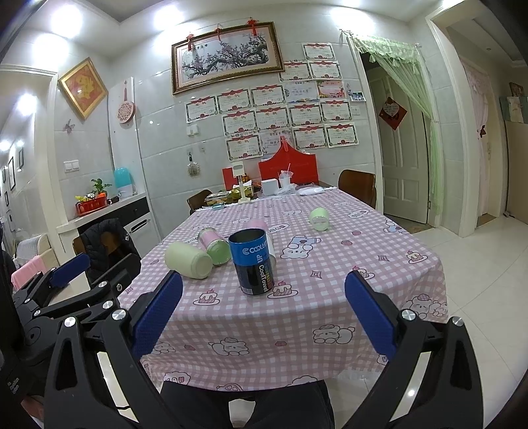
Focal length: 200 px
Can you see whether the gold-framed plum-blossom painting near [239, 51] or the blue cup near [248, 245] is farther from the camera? gold-framed plum-blossom painting
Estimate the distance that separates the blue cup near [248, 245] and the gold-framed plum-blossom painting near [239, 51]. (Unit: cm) 176.8
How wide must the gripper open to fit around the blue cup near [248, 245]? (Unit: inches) 2.4
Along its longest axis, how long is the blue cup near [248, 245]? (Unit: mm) 122
